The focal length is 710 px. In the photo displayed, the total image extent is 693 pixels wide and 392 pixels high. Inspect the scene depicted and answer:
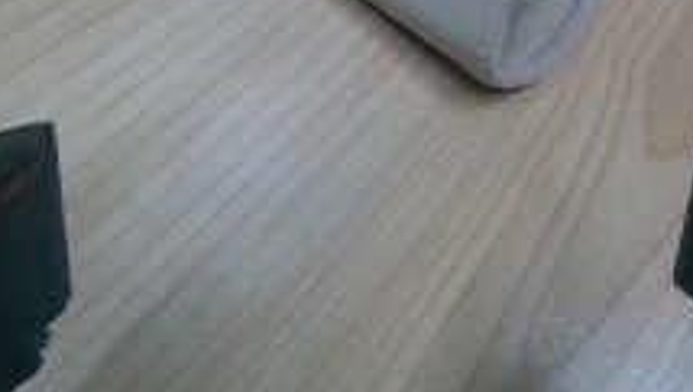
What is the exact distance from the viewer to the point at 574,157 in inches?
5.70

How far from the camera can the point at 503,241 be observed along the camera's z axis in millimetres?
132

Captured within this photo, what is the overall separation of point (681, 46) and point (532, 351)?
90 millimetres

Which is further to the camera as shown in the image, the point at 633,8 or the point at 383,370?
the point at 633,8

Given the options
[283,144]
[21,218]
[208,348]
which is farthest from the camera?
[283,144]

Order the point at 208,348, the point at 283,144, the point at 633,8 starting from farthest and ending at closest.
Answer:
the point at 633,8, the point at 283,144, the point at 208,348

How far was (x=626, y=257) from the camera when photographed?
0.13 m

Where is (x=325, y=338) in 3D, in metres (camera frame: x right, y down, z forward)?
(-0.004, 0.023, 0.117)

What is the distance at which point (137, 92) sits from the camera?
13.7 centimetres

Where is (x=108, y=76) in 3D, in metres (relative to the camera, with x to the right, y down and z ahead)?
(-0.048, -0.024, 0.138)

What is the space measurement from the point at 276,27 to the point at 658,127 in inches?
3.34

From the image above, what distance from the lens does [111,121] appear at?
133 millimetres

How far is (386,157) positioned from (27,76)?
73mm

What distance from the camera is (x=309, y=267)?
12.3cm

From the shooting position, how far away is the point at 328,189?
0.13 meters

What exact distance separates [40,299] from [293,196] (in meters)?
0.06

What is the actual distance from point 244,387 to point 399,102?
0.217 ft

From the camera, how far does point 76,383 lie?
107 mm

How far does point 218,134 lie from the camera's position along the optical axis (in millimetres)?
134

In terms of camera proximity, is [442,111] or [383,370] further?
[442,111]

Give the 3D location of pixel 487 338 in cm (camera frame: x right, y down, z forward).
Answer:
(2.3, 2.4, 12.1)

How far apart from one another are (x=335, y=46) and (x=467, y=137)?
1.37 inches

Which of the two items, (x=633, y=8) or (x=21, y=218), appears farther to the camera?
(x=633, y=8)
